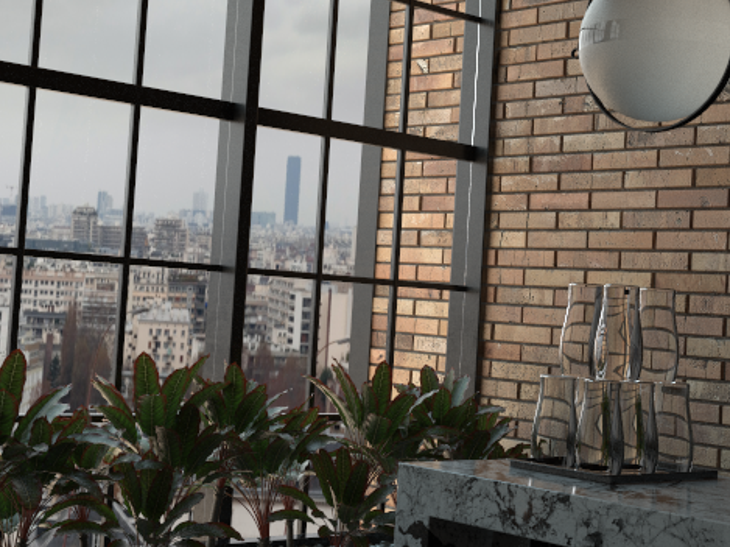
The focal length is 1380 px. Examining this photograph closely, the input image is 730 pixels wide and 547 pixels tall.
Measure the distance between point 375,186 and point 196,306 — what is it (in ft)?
3.07

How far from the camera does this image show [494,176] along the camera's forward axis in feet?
18.0

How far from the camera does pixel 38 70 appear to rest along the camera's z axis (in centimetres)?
415

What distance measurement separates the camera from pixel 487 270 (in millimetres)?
5479

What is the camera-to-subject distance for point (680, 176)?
487cm

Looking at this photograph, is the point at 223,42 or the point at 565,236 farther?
the point at 565,236

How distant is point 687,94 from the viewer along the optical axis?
2.95 meters

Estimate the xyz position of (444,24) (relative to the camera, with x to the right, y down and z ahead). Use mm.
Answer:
(309, -975, 5412)

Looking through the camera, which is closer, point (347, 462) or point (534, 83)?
point (347, 462)

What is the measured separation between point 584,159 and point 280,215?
1172 mm

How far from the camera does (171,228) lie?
14.9 feet

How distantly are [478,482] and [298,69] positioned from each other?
2.36m

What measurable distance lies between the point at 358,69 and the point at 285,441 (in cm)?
159

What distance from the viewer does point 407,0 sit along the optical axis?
5251 mm

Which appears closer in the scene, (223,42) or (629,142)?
(223,42)

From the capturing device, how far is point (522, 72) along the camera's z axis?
213 inches

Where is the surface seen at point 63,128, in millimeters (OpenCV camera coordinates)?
(-940, -451, 4232)

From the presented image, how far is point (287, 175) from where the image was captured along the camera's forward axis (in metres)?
4.87

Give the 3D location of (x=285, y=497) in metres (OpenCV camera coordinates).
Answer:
(-0.26, 0.73, 4.54)

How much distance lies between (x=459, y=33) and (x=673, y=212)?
117 cm

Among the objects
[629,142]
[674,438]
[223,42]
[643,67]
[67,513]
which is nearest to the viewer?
[643,67]

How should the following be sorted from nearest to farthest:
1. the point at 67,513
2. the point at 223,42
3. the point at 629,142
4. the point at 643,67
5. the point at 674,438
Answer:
the point at 643,67, the point at 674,438, the point at 67,513, the point at 223,42, the point at 629,142

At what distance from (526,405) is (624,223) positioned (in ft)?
2.62
